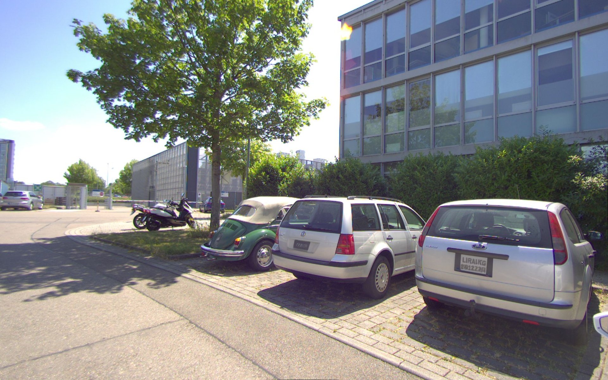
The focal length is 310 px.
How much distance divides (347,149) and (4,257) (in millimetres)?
13679

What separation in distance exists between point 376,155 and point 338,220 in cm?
1145

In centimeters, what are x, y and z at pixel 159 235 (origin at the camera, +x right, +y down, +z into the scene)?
(-449, 127, 952)

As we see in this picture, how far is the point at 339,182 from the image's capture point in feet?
38.1

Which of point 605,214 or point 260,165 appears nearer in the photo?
point 605,214

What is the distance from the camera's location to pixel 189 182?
44.1m

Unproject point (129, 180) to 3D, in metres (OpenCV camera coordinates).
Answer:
(-44.20, -2.81, 77.96)

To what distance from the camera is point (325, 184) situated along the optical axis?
12.2 m

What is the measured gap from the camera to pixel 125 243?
8.13 metres

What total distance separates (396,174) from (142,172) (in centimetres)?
6105

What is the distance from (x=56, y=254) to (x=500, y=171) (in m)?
11.1

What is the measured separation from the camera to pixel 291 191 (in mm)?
13377

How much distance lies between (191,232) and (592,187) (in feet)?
33.9

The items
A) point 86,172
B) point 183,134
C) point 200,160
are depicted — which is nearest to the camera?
point 183,134

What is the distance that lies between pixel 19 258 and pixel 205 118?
6.24 meters

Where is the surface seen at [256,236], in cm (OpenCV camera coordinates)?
(-99, 84, 615)

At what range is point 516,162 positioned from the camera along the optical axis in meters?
7.91

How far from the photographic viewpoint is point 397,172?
35.9 feet

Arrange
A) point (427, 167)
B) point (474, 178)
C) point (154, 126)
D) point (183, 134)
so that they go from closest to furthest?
point (474, 178) → point (427, 167) → point (154, 126) → point (183, 134)

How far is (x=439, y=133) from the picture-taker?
1356 centimetres

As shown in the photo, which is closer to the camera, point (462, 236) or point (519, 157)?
point (462, 236)

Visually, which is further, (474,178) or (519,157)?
(474,178)

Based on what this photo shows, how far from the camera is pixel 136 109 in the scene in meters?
9.68
